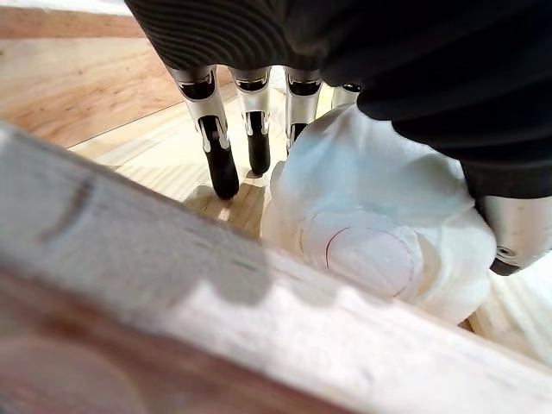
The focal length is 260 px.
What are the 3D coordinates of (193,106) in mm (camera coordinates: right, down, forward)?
(-45, -55, 132)

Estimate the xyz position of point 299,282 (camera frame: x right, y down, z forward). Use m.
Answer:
(0.004, 0.016, 0.064)

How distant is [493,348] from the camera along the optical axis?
2.73 inches

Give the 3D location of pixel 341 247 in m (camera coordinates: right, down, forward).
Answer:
(0.017, 0.010, 0.078)

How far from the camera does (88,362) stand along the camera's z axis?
2.01 inches

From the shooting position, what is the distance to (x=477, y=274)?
0.258ft

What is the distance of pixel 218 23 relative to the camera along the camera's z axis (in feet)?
0.238

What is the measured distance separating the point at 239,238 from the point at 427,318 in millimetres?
52

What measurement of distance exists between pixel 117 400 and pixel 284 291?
0.040 meters

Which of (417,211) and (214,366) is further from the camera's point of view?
(417,211)

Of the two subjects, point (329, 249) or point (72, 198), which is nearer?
point (72, 198)

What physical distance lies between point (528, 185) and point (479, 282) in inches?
1.23

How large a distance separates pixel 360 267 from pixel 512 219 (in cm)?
4.6

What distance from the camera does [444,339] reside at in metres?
0.065

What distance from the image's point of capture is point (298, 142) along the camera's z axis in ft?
0.301

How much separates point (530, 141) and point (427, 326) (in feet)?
0.154

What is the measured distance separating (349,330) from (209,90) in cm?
11.9

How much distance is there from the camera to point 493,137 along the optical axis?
0.052 m

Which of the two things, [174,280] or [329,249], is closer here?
[174,280]

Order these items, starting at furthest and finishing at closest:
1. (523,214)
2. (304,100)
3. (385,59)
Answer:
(304,100) > (523,214) > (385,59)

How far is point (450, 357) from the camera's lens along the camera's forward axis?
0.210 ft

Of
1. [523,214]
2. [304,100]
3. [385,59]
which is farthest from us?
[304,100]

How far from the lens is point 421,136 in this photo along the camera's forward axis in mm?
62
